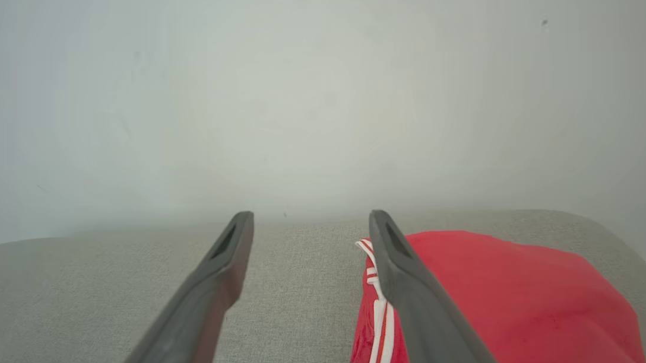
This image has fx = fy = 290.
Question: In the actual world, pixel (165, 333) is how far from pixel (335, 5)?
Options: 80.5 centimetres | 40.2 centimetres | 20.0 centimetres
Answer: 40.2 centimetres

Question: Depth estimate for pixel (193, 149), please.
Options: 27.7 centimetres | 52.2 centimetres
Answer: 52.2 centimetres

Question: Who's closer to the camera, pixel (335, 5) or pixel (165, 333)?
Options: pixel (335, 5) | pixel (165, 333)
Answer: pixel (165, 333)

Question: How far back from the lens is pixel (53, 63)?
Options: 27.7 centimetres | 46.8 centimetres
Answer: 46.8 centimetres

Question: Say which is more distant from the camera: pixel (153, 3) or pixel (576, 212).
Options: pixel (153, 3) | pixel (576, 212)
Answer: pixel (576, 212)

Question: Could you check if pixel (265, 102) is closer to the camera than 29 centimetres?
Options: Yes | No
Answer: No

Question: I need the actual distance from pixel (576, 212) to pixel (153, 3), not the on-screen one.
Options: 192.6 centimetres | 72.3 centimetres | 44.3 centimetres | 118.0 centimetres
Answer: 72.3 centimetres

